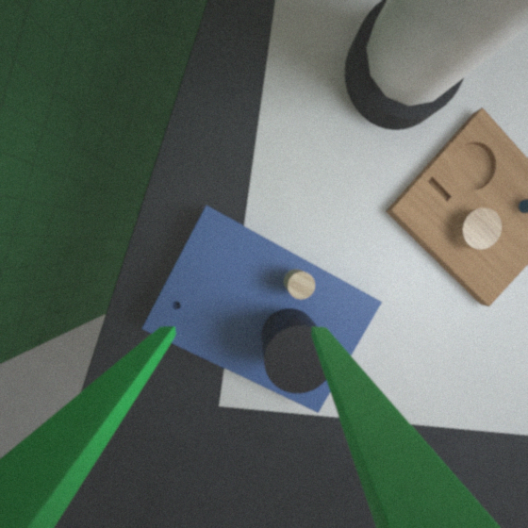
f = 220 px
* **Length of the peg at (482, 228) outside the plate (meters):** 0.010
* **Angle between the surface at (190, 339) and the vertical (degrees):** 90
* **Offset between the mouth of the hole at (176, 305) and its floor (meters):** 0.009
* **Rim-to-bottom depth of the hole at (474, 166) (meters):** 0.004
